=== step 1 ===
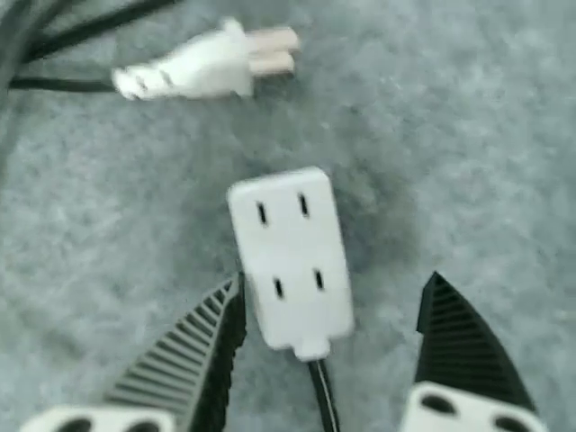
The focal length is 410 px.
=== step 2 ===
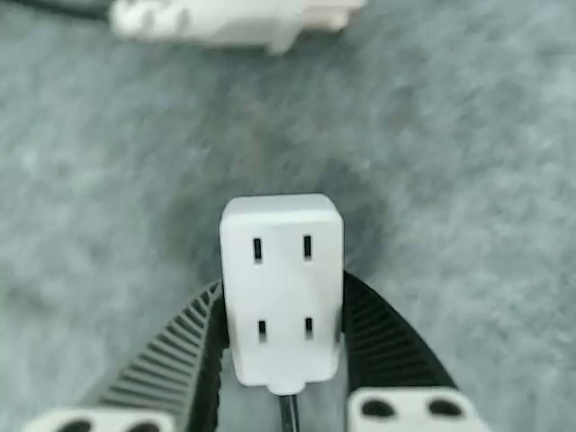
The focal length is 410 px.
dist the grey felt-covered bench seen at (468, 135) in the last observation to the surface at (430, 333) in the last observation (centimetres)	6.2
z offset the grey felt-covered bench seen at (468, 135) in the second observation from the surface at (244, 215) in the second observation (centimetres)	2.1
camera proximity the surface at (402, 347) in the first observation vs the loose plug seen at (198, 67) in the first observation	loose plug seen at (198, 67) in the first observation
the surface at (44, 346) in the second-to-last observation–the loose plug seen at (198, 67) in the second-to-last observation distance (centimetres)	10.4
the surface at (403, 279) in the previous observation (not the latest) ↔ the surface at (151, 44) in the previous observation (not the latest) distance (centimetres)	11.5
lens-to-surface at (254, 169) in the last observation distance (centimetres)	11.2
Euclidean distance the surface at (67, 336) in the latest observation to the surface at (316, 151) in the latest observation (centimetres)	9.3
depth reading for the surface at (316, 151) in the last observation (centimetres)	11.1
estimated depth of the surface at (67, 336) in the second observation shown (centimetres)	12.3
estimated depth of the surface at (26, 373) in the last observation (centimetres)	12.6
